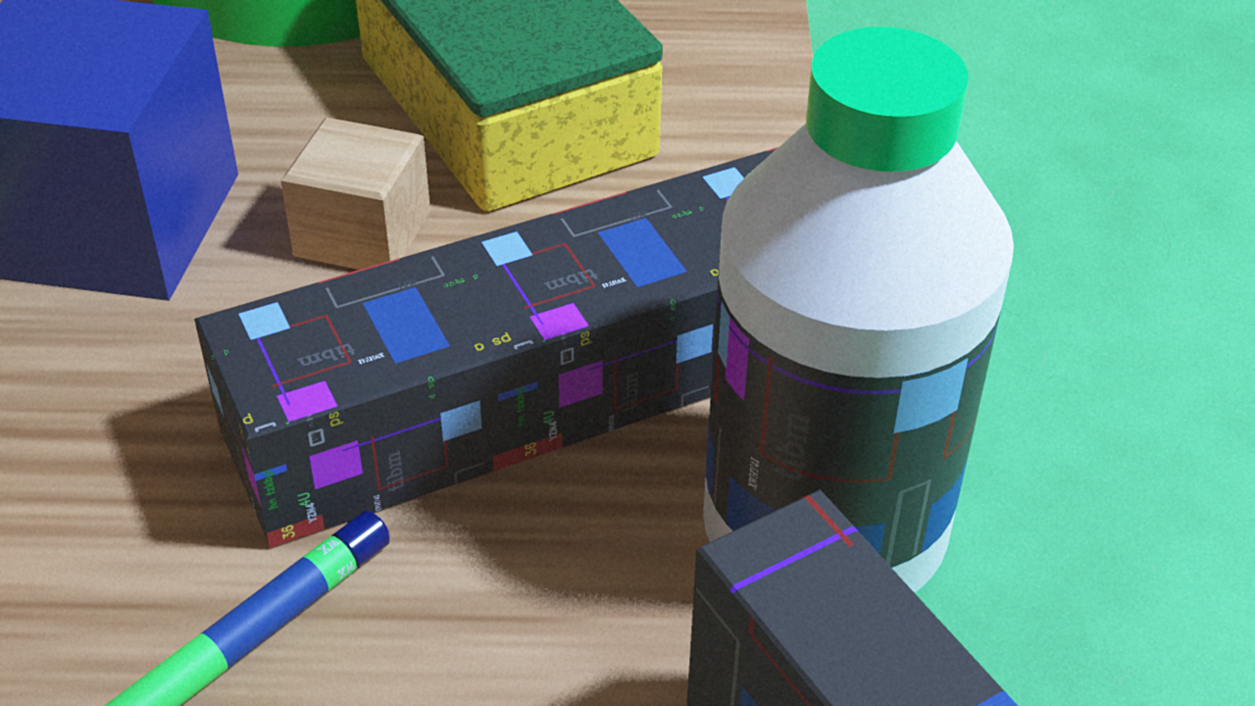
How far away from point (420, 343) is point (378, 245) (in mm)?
76

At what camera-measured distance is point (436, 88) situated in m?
0.493

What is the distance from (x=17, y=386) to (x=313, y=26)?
0.561 feet

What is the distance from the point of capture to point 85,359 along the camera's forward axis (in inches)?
17.71

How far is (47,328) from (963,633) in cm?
25.7

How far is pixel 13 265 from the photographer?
468 mm

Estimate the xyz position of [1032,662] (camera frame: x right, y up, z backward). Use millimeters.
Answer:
(93, -71, -385)

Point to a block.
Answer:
(356, 194)

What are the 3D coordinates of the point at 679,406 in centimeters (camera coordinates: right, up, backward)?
(1.4, -1.4, -43.8)

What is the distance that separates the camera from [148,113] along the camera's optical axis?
17.21 inches

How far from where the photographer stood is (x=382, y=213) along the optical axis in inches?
18.01

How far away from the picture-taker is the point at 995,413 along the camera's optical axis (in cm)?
44.2

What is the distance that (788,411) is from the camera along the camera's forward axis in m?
0.350

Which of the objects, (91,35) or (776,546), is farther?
(91,35)

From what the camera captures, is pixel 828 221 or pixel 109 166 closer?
pixel 828 221

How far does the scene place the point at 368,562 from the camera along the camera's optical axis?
0.401 m

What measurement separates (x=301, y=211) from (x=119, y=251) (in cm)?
5.0

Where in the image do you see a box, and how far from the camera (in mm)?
[470,353], 396 mm

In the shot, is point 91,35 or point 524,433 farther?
point 91,35
